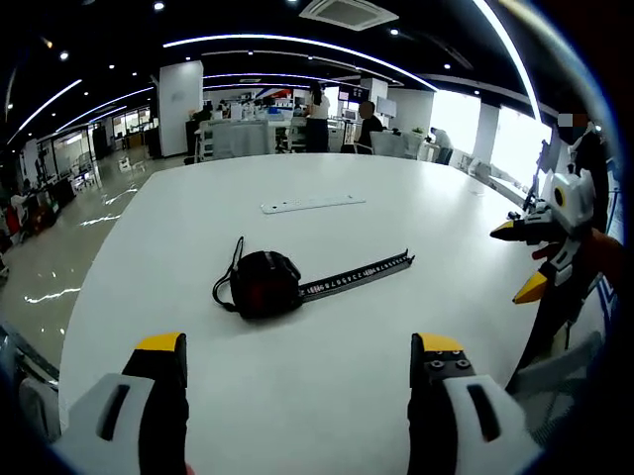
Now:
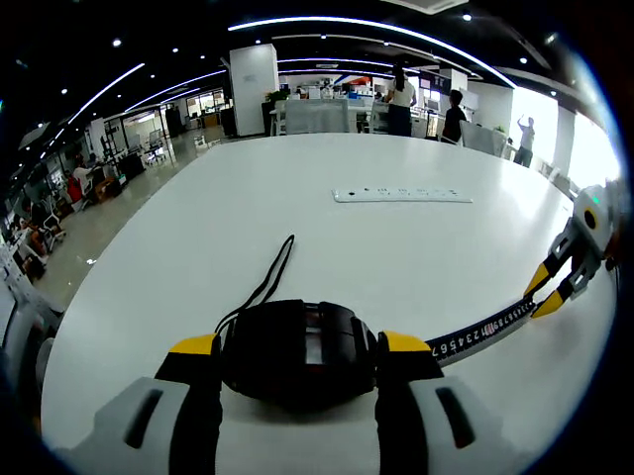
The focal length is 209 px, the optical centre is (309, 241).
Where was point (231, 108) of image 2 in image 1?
[156, 127]
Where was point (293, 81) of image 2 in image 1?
[216, 97]
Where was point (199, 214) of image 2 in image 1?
[169, 231]
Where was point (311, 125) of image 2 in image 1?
[233, 143]
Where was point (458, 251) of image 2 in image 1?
[348, 234]
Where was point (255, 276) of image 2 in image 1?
[225, 262]
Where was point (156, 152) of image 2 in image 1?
[85, 177]
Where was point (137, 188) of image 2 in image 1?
[69, 217]
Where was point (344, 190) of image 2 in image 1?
[269, 204]
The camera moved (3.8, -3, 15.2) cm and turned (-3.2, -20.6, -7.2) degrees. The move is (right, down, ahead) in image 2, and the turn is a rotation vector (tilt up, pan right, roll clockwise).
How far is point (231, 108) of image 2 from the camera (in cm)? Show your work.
Same point in image 1: (156, 127)
Lens distortion: too large to triangulate
Depth by eye ~ 440.5 cm
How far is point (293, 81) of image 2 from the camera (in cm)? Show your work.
Same point in image 1: (216, 97)
Lens distortion: too large to triangulate
Depth by eye ~ 488.7 cm
